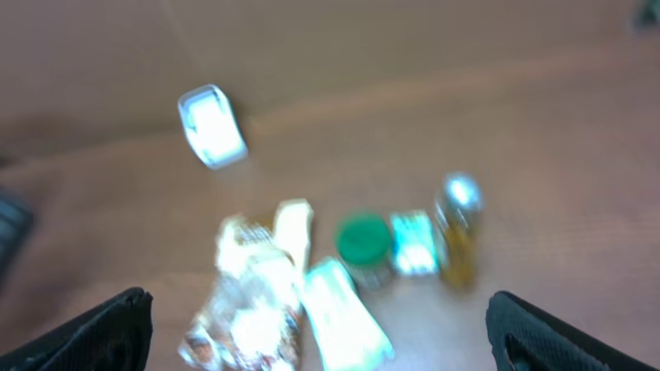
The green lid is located 296 mm from the end effector's fingertips.
